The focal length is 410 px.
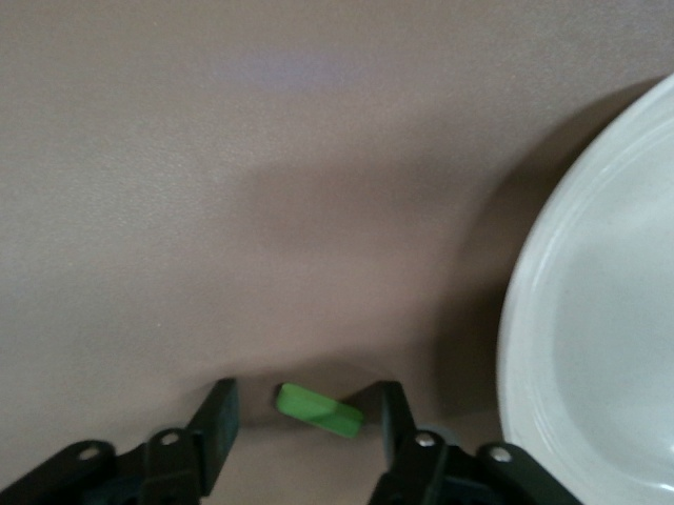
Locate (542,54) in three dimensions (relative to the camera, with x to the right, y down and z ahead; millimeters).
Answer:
(67, -66, 133)

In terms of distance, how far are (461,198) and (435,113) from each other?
0.099ft

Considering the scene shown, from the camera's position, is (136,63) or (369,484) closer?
(136,63)

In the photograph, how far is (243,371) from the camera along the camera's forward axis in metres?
0.15

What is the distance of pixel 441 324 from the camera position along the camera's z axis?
148 millimetres

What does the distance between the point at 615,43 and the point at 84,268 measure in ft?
0.65

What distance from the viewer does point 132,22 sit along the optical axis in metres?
0.13

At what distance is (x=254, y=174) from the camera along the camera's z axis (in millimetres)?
140

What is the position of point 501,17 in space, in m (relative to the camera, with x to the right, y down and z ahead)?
(0.053, -0.077, 0.131)

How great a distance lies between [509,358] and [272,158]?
0.10 meters

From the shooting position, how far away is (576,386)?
14.7 centimetres

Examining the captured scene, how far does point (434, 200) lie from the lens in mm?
141

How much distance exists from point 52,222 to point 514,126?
0.16 meters

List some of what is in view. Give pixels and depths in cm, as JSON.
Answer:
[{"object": "beige plate", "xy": [590, 337], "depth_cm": 14.4}]

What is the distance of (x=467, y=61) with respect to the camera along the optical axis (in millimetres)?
133

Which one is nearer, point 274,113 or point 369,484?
point 274,113

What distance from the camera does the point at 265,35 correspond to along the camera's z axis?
0.13 m

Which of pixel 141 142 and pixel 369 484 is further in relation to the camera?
pixel 369 484
